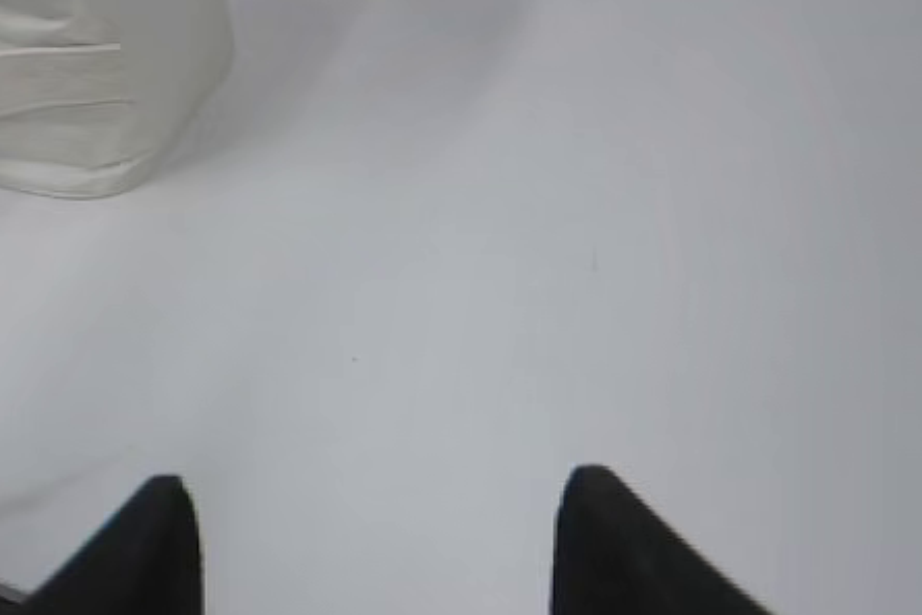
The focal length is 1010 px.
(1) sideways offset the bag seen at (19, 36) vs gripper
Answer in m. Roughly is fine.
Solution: left 0.12 m
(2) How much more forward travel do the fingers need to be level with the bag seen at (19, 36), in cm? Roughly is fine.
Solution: 28 cm
